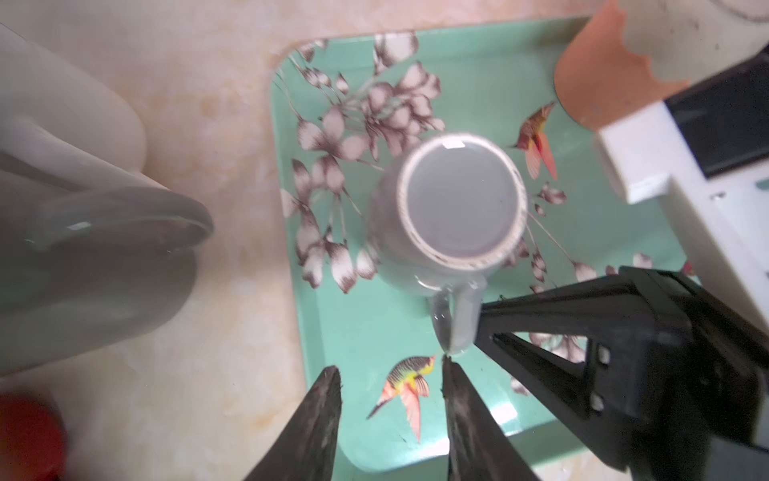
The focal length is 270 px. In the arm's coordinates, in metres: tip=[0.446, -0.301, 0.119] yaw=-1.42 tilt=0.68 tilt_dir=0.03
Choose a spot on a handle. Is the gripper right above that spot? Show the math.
Handle: pixel (455, 328)
Spot straight below the gripper: (374, 336)
Gap right in the image ≈ 0.038 m
Gap up in the image ≈ 0.012 m
Image right, in the arm's axes = (cos(yaw), sin(yaw)) = (cos(-1.42), sin(-1.42)) = (0.150, -0.989)
Image up, in the arm's axes = (-sin(yaw), cos(yaw)) = (0.989, 0.150)
Move = gap right * image right + gap up * image up = 0.038 * (0.150, -0.989) + 0.012 * (0.989, 0.150) = (0.018, -0.036) m
Goal = tip + move = (0.446, -0.301) + (0.018, -0.036) = (0.464, -0.337) m
Length of the move = sqrt(0.018^2 + (-0.036)^2) = 0.040 m
Lined up (within 0.02 m)? 0.040 >= 0.02, so no
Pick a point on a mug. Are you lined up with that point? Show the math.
Mug: pixel (466, 196)
Spot straight below the gripper: (374, 336)
Gap right in the image ≈ 0.031 m
Gap up in the image ≈ 0.066 m
Image right, in the arm's axes = (cos(yaw), sin(yaw)) = (cos(-1.42), sin(-1.42)) = (0.150, -0.989)
Image up, in the arm's axes = (-sin(yaw), cos(yaw)) = (0.989, 0.150)
Move = gap right * image right + gap up * image up = 0.031 * (0.150, -0.989) + 0.066 * (0.989, 0.150) = (0.070, -0.021) m
Goal = tip + move = (0.446, -0.301) + (0.070, -0.021) = (0.516, -0.322) m
Length of the move = sqrt(0.070^2 + (-0.021)^2) = 0.073 m
Lined up (within 0.02 m)? 0.073 >= 0.02, so no
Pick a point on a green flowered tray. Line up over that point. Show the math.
Green flowered tray: pixel (468, 79)
Spot straight below the gripper: (374, 336)
Gap right in the image ≈ 0.078 m
Gap up in the image ≈ 0.196 m
Image right, in the arm's axes = (cos(yaw), sin(yaw)) = (cos(-1.42), sin(-1.42)) = (0.150, -0.989)
Image up, in the arm's axes = (-sin(yaw), cos(yaw)) = (0.989, 0.150)
Move = gap right * image right + gap up * image up = 0.078 * (0.150, -0.989) + 0.196 * (0.989, 0.150) = (0.206, -0.048) m
Goal = tip + move = (0.446, -0.301) + (0.206, -0.048) = (0.652, -0.349) m
Length of the move = sqrt(0.206^2 + (-0.048)^2) = 0.212 m
Lined up to begin with (within 0.02 m)? 0.212 >= 0.02, so no
